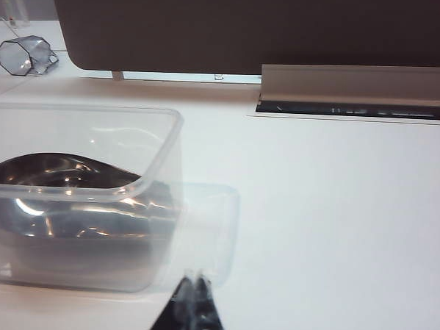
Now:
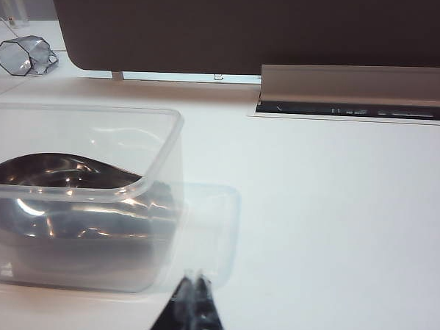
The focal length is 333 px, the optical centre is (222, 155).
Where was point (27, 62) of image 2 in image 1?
[27, 62]
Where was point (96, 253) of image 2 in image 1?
[95, 253]
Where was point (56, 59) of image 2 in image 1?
[56, 59]
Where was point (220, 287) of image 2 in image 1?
[220, 286]
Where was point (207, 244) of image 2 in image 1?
[207, 244]
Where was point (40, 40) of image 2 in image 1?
[41, 40]
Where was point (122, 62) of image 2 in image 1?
[122, 61]
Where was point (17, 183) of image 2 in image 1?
[17, 183]
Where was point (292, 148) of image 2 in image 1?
[292, 147]
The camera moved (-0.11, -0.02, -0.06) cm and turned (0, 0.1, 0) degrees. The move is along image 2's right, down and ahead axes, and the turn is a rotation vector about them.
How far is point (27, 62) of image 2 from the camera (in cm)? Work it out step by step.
Match in image 1: (27, 62)
Lens distortion: small
Without the rotation = (27, 62) rotated by (0, -0.1, 0) degrees = (26, 62)
Disparity in x = 26 - 27 = -1 px, too small to triangulate
Estimated depth ≈ 75.4 cm
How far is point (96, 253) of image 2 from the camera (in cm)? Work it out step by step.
Match in image 1: (95, 253)
Lens distortion: small
Without the rotation = (95, 253) rotated by (0, -0.1, 0) degrees = (94, 253)
Disparity in x = 94 - 96 = -2 px, too small to triangulate
Estimated depth ≈ 27.0 cm
